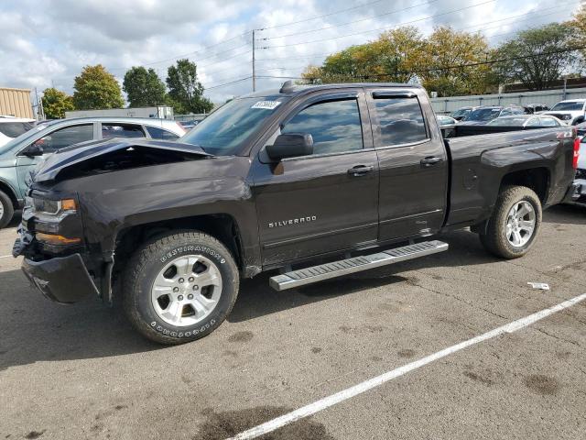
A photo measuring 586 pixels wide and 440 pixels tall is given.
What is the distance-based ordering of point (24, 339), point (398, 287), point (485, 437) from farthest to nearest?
point (398, 287) > point (24, 339) > point (485, 437)

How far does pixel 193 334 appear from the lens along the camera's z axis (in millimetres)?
3588

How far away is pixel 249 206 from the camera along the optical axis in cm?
364

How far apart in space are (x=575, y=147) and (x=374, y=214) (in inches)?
122

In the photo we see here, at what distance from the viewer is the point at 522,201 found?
17.5 feet

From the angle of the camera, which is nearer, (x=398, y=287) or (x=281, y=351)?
(x=281, y=351)

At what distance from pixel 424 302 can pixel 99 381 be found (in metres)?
2.83

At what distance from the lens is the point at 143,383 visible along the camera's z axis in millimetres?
3113

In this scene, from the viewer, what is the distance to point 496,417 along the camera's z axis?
2.70m

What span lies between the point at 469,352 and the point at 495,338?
1.14 ft

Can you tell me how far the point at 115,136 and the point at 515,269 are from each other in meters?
6.32

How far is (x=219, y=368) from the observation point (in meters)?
3.28

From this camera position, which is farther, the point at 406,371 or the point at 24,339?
the point at 24,339

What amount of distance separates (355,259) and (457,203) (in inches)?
53.4

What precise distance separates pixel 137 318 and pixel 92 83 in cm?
8509

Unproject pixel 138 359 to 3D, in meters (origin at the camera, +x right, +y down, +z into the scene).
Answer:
(-1.13, 1.03, 3.42)

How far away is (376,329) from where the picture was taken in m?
3.82

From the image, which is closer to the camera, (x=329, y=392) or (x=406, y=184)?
(x=329, y=392)

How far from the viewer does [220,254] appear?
356 centimetres

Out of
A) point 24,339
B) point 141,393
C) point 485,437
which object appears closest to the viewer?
point 485,437

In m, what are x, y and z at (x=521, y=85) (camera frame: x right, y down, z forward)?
(35.37, -20.77, 72.19)

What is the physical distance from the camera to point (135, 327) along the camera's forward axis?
342cm

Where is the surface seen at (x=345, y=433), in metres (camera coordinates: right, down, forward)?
(0.29, 1.18, 2.58)
